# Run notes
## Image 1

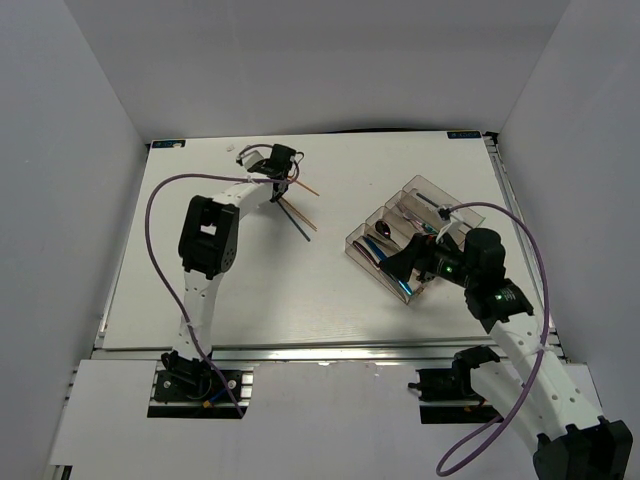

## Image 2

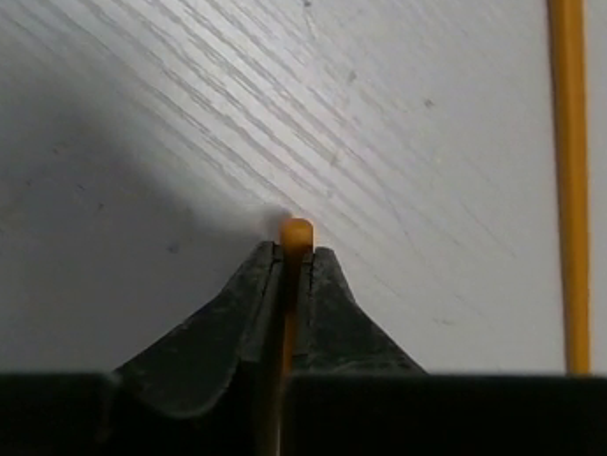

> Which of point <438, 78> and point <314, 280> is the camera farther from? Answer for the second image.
Point <438, 78>
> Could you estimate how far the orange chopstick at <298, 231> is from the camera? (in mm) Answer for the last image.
153 millimeters
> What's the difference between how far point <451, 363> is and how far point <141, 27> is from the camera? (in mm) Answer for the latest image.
38 millimeters
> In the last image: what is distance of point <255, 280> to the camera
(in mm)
120 millimeters
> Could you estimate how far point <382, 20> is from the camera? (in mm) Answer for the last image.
153 millimeters
